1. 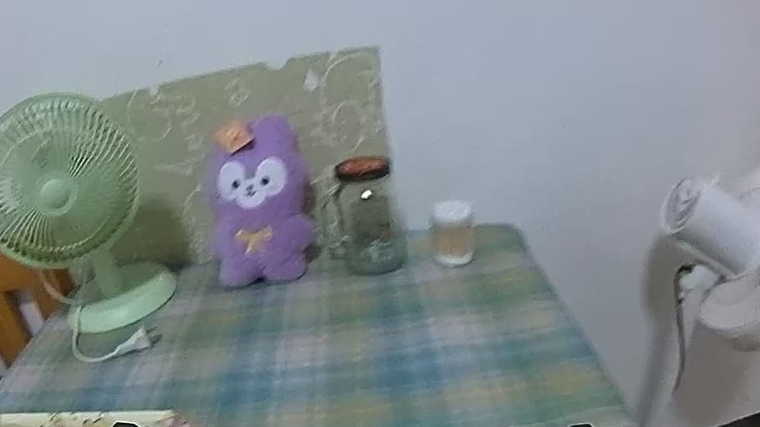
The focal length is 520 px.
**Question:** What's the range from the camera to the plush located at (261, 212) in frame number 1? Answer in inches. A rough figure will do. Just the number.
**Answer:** 26

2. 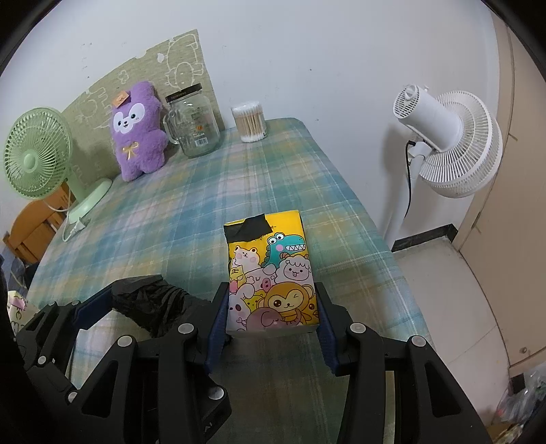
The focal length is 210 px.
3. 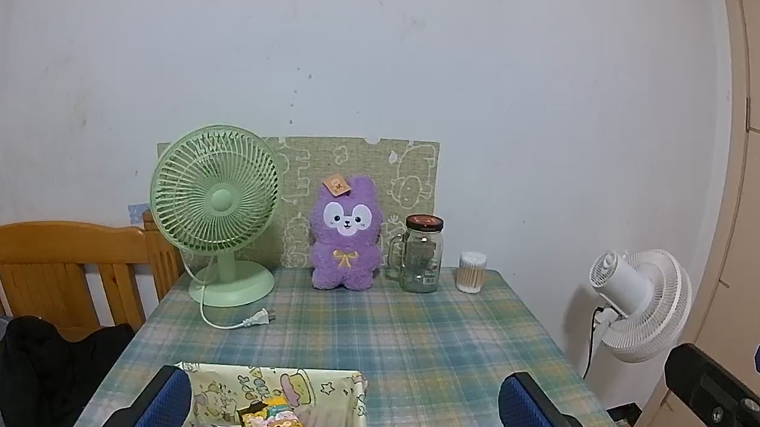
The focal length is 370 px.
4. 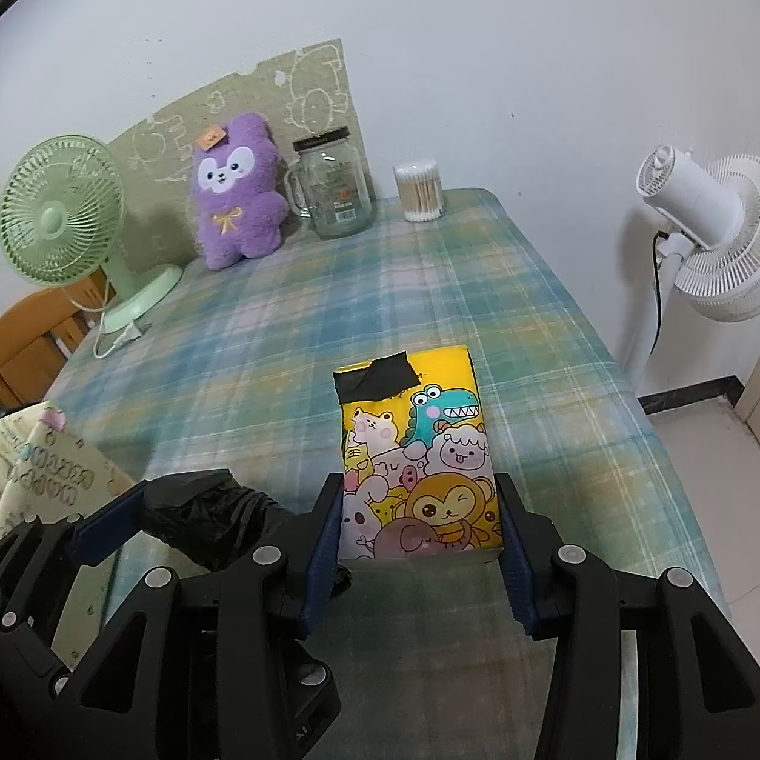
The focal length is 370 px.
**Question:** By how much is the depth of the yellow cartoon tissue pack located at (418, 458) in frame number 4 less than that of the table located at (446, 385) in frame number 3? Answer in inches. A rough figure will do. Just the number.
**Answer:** 14

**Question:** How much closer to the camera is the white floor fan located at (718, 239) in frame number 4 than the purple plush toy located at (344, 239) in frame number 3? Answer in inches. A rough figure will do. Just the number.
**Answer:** 13

